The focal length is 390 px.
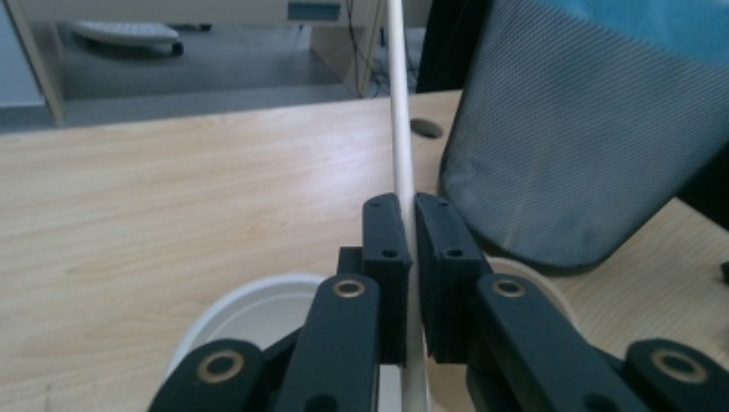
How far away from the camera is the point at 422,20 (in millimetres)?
1708

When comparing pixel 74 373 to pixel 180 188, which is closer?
pixel 74 373

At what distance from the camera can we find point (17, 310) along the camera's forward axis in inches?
9.71

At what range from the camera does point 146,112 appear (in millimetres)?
1435

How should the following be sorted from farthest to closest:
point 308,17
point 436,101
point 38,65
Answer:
1. point 308,17
2. point 38,65
3. point 436,101

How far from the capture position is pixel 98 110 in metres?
1.384

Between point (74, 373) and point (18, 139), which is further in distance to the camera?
point (18, 139)

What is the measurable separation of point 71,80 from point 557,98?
1.812m

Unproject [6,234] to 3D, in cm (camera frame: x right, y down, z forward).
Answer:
(-26.2, 2.1, 28.5)

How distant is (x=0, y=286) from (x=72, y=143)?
0.166 metres

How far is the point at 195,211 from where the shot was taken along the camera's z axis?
336 mm

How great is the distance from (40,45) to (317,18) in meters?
0.908

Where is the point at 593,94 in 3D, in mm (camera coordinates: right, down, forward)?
(147, -72, 249)

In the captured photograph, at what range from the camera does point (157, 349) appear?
9.66 inches

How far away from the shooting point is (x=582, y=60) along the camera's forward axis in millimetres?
241

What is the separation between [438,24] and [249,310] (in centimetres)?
145.4

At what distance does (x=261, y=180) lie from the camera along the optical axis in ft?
1.255

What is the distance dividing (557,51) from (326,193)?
9.01 inches

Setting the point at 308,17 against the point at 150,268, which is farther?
the point at 308,17

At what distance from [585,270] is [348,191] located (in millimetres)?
239

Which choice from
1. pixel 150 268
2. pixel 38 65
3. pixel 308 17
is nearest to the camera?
pixel 150 268

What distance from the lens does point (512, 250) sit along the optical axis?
351mm

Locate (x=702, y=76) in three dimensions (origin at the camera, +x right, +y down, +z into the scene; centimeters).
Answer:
(19.2, -7.3, 21.9)
